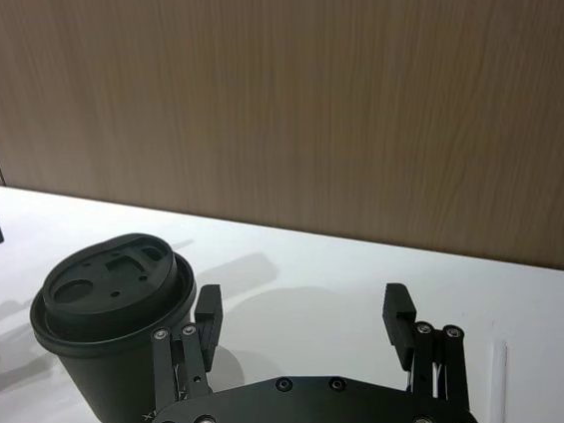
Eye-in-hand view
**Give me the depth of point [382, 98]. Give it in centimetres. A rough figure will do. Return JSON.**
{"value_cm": 37}

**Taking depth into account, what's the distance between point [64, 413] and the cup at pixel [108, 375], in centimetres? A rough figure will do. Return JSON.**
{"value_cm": 10}

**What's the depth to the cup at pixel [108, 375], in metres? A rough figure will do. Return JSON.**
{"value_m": 0.20}

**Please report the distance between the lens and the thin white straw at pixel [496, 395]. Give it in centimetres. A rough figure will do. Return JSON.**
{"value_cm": 26}

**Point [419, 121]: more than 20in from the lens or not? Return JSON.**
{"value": false}

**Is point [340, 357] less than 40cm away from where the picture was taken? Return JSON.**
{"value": true}

